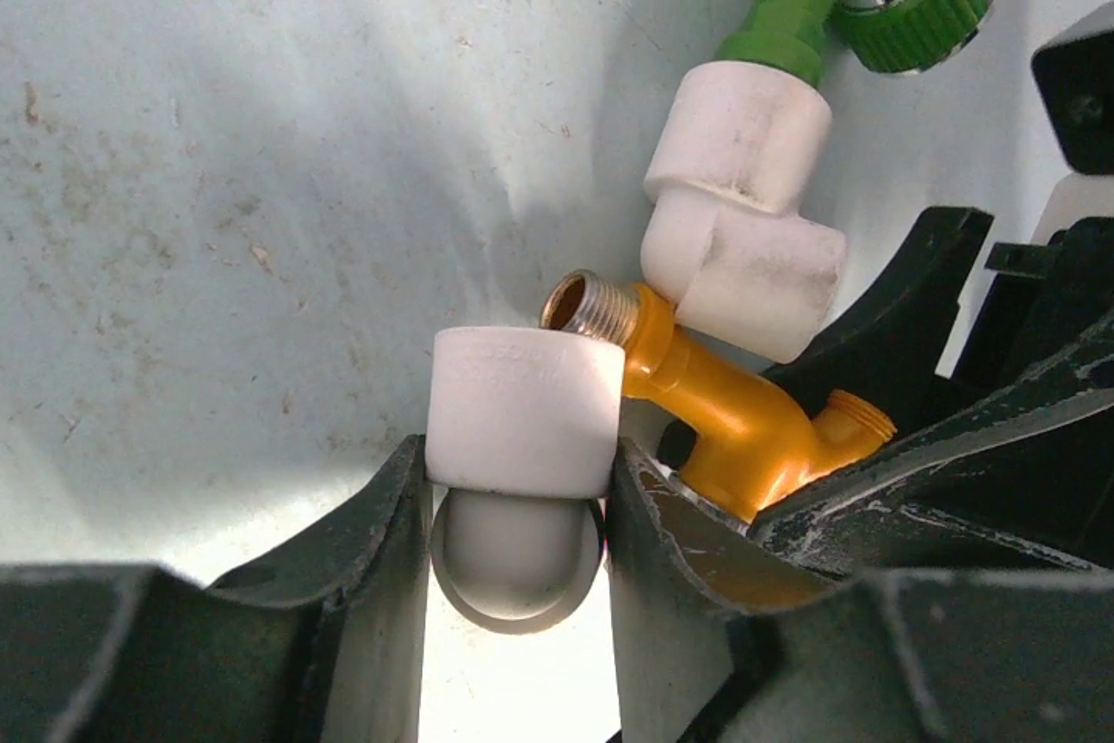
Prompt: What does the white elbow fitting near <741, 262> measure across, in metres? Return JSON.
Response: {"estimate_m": 0.046}

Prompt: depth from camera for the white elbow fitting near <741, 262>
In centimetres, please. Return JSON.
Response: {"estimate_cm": 14.4}

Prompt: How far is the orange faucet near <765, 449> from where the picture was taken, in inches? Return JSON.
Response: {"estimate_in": 6.7}

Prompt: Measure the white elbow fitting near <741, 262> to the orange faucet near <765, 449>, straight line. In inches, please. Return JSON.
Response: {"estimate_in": 2.1}

